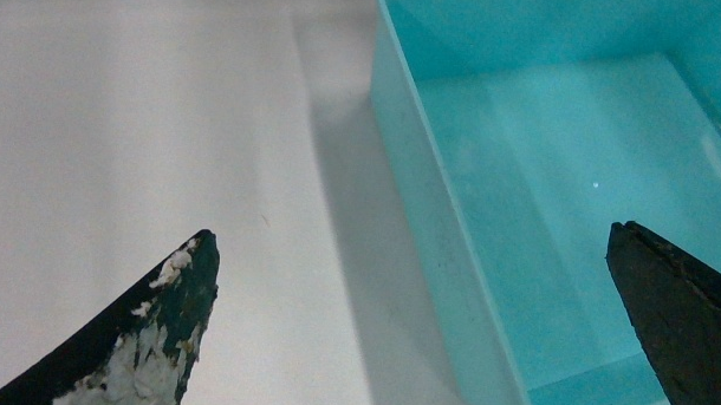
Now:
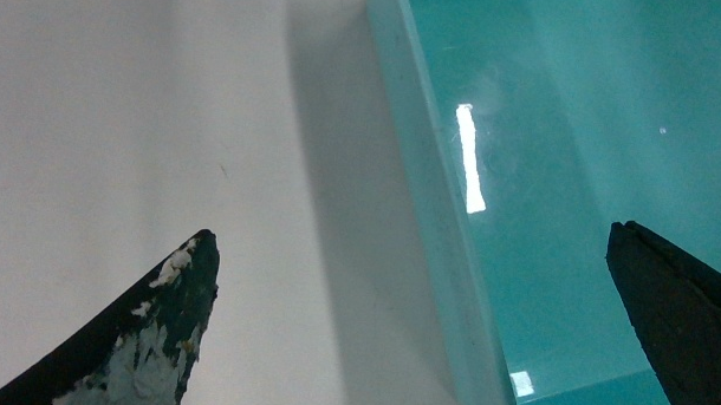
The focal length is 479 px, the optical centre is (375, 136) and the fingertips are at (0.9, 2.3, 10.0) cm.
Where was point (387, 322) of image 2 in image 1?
[400, 337]
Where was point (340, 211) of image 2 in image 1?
[359, 251]
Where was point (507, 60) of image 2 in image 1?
[476, 133]
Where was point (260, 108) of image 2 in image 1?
[291, 172]
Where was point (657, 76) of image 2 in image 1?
[588, 143]
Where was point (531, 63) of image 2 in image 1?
[494, 136]
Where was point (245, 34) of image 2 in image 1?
[277, 117]
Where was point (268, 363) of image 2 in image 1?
[303, 374]
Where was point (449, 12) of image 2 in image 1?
[432, 99]
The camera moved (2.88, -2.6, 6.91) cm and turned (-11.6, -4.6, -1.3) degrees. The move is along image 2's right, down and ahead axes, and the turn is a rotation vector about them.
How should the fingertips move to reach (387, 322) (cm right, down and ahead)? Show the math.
Same point in image 1: (400, 337)
Lens distortion: small
Without the rotation = (400, 337) rotated by (11.6, 4.6, 1.3) degrees = (433, 232)
Disparity in y = 232 - 322 = -90 px
Pixels from centre = 232 - 136 = 96 px
Depth = (focal length · move down - pixels from centre · move ahead) / disparity = (479 · (-2.6) - 96 · 6.91) / (-90) = (-1245.4 - 663.36) / (-90) = -1908.76 / (-90) = 21.2 cm
Right of the camera = (x - centre x) · depth / focal length = (387 - 375) · 21.2 / 479 = 0.5 cm
Down from the camera = (y - centre y) · depth / focal length = (322 - 136) · 21.2 / 479 = 8.2 cm
Offset = (right, down, depth) - fingertips = (0.5, 8.2, 21.2) - (0.9, 2.3, 10.0) = (-0.4, 5.9, 11.2) cm
Between the fingers? no
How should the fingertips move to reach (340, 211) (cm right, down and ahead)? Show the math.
Same point in image 1: (359, 251)
Lens distortion: small
Without the rotation = (359, 251) rotated by (11.6, 4.6, 1.3) degrees = (396, 152)
Disparity in y = 152 - 211 = -59 px
Pixels from centre = 152 - 136 = 16 px
Depth = (focal length · move down - pixels from centre · move ahead) / disparity = (479 · (-2.6) - 16 · 6.91) / (-59) = (-1245.4 - 110.56) / (-59) = -1355.96 / (-59) = 23.0 cm
Right of the camera = (x - centre x) · depth / focal length = (340 - 375) · 23.0 / 479 = -1.7 cm
Down from the camera = (y - centre y) · depth / focal length = (211 - 136) · 23.0 / 479 = 3.6 cm
Offset = (right, down, depth) - fingertips = (-1.7, 3.6, 23.0) - (0.9, 2.3, 10.0) = (-2.6, 1.3, 13.0) cm
Between the fingers? no
